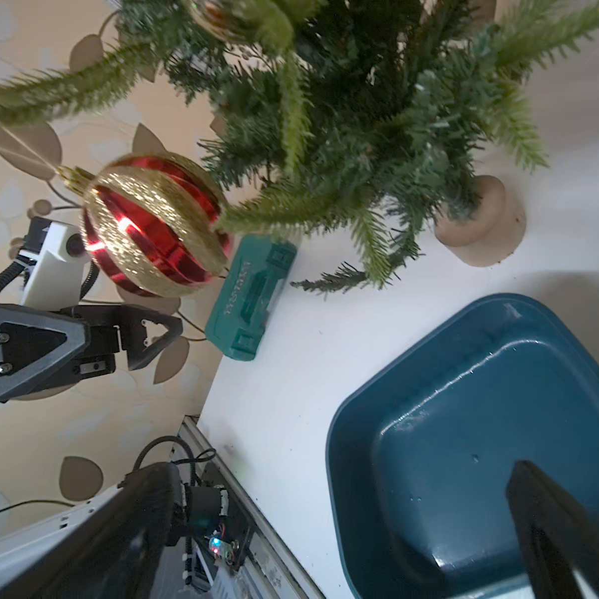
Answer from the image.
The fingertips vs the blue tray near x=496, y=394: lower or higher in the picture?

Lower

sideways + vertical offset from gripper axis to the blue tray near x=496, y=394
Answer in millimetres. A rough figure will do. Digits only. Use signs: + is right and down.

(146, 123)

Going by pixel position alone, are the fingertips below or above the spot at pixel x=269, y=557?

Above

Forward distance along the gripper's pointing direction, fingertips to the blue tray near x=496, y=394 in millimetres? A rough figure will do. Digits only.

172

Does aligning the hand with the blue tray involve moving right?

Yes

